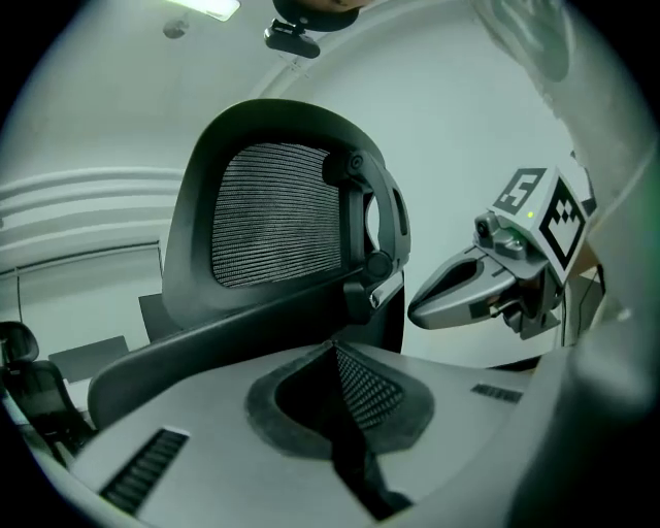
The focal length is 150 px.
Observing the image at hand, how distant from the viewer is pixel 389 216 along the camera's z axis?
110 millimetres

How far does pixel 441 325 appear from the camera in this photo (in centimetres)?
12.0
